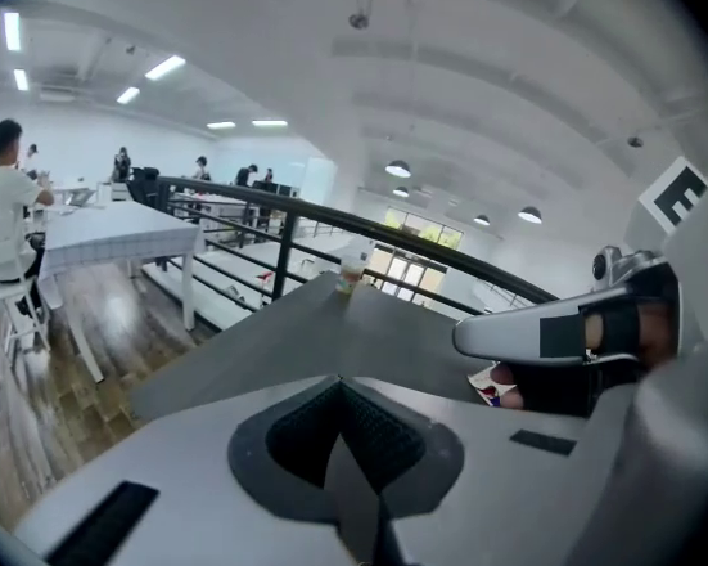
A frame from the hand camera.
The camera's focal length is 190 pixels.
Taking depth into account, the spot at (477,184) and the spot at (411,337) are 647 cm apart.
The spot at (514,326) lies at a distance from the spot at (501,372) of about 4 cm.
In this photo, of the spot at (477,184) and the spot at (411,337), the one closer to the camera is the spot at (411,337).
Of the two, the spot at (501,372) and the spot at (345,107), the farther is the spot at (345,107).
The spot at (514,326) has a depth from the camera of 9 cm.
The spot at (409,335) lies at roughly 58 cm from the camera.
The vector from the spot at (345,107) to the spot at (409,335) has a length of 476 cm.
